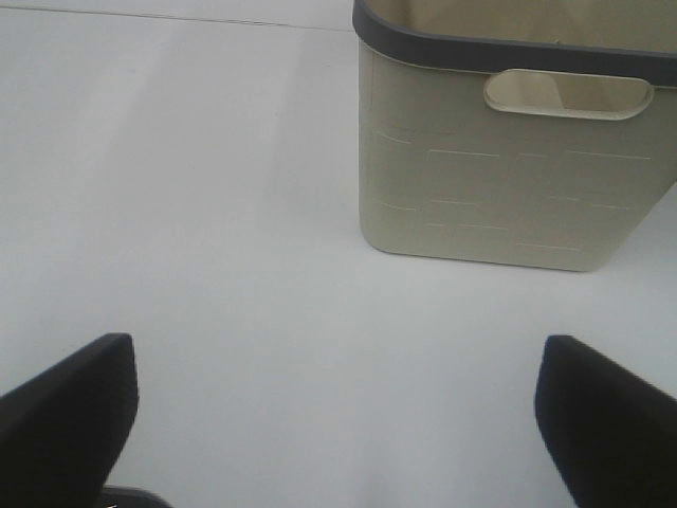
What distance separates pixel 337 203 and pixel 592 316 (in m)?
0.229

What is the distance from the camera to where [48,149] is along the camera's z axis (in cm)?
51.2

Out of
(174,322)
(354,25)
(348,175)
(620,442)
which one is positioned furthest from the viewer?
(348,175)

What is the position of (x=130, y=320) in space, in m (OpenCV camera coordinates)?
(-0.155, 0.063, 0.397)

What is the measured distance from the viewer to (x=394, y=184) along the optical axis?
1.233 feet

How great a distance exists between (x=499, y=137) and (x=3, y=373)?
36.8 centimetres

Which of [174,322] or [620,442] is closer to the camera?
[620,442]

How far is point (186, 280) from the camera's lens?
1.384 ft

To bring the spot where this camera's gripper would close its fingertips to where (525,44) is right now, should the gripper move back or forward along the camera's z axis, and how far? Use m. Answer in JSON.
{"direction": "forward", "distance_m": 0.168}

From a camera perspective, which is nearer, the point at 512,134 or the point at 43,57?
the point at 512,134

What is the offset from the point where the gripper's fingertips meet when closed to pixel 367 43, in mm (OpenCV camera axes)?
(16, -141, 185)

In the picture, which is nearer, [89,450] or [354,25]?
[89,450]

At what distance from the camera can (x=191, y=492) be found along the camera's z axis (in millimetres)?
325

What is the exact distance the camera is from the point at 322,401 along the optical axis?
0.364m

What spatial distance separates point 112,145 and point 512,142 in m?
0.378

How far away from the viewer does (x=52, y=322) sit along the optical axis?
39.4 centimetres

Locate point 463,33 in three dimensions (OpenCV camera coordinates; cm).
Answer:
(14.4, -23.2, 61.2)

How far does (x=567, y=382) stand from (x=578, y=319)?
13.34 inches

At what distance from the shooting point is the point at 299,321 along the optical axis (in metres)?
0.403

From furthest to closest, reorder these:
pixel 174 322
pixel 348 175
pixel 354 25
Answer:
1. pixel 348 175
2. pixel 174 322
3. pixel 354 25

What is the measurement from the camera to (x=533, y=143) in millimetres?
331

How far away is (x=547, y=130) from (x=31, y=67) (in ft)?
1.805

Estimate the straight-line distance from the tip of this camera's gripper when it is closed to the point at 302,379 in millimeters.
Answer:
263

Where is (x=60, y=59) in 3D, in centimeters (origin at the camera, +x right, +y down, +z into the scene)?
(-31.2, -19.7, 60.0)

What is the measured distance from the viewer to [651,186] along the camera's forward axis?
1.152 feet

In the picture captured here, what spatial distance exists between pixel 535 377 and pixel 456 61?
0.754ft

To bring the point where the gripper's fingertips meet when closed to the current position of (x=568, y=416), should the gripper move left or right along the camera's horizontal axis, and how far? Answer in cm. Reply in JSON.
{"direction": "right", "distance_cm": 4.6}
